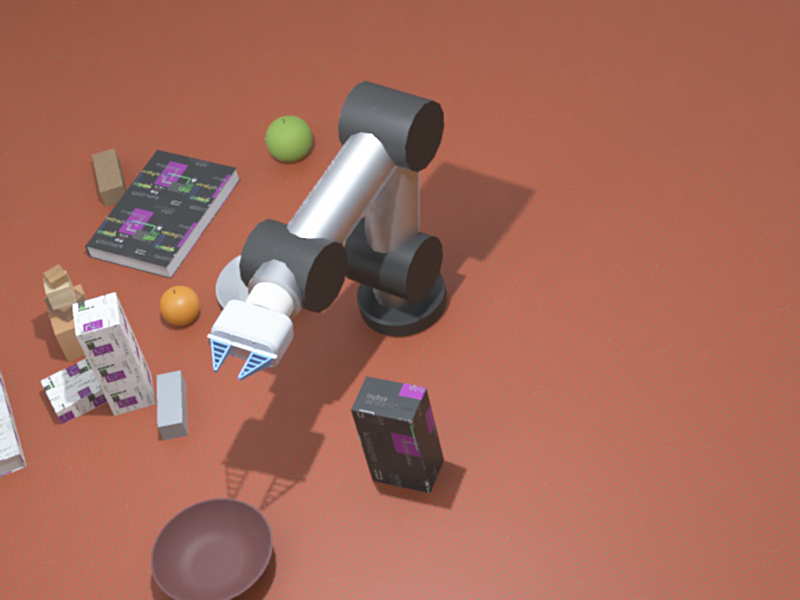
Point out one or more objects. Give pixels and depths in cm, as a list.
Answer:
- block [172,405]: 254.2 cm

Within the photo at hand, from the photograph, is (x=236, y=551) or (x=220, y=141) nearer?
(x=236, y=551)

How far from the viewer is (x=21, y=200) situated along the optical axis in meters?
2.96

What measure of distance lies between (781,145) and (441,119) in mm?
646

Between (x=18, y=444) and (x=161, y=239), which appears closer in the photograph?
(x=18, y=444)

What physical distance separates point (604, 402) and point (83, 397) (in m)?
0.81

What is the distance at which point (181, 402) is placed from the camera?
2.54m

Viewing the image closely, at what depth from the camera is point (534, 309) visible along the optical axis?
2.60 m

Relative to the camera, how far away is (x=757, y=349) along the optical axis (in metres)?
2.47

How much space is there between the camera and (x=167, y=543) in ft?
7.82

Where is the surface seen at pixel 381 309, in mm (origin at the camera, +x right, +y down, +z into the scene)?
(-29, 15, 2601)

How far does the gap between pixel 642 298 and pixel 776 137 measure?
16.08 inches

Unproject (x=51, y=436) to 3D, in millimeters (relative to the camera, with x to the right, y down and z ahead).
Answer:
(-544, 213, 2587)

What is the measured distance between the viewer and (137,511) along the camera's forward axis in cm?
246.4

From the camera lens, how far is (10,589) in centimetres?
240.8

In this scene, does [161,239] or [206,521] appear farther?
[161,239]

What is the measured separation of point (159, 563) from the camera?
236.0cm

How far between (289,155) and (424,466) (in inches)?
29.33
